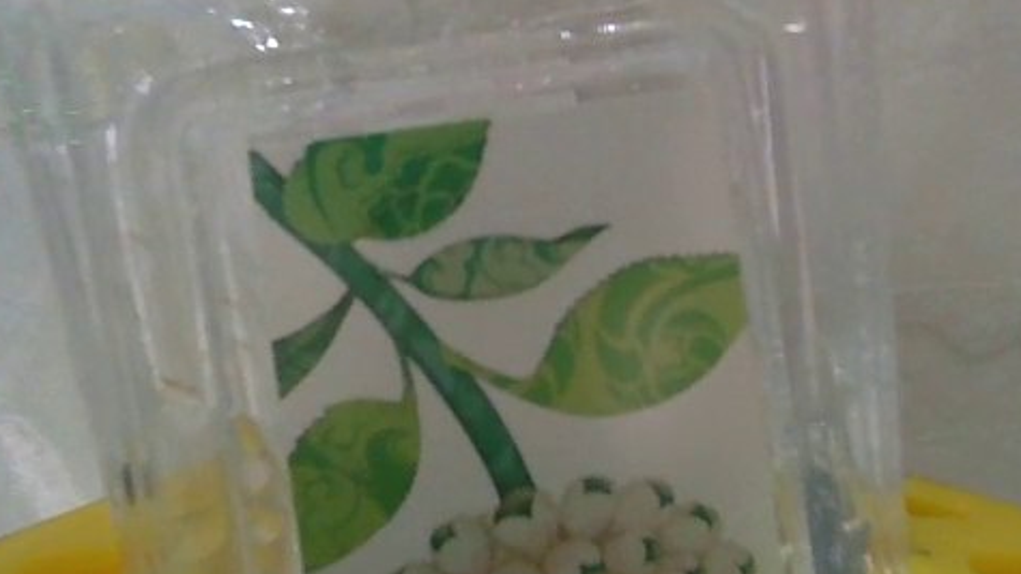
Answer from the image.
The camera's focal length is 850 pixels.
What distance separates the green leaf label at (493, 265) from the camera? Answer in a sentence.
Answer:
The green leaf label at (493, 265) has a depth from the camera of 0.061m.
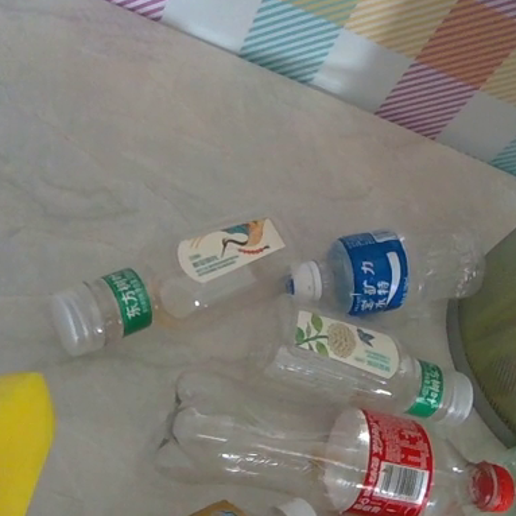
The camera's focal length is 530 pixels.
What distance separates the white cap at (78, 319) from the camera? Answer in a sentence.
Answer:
The white cap at (78, 319) has a depth from the camera of 0.297m.
